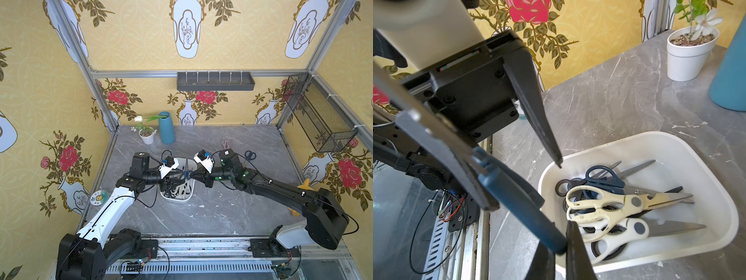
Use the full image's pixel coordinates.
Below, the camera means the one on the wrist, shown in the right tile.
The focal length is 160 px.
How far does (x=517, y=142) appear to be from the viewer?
0.460 meters

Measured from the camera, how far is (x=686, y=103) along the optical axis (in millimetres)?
366

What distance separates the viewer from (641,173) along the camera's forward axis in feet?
0.973

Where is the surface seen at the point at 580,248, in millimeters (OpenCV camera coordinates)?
(10, 46, 72)

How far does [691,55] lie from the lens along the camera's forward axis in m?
0.346

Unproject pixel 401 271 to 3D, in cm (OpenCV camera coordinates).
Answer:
(-33.3, 25.7, 32.6)

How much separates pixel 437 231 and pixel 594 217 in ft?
1.184

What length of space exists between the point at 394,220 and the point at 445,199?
178 mm

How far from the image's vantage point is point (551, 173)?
0.296 metres

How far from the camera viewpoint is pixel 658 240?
23.4 centimetres

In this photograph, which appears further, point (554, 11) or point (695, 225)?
point (554, 11)

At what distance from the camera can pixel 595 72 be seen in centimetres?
55.8

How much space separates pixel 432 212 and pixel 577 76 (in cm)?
57.9

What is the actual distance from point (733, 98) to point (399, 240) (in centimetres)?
77.8

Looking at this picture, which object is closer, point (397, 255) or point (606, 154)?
point (606, 154)

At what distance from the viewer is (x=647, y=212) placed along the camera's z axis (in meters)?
0.244
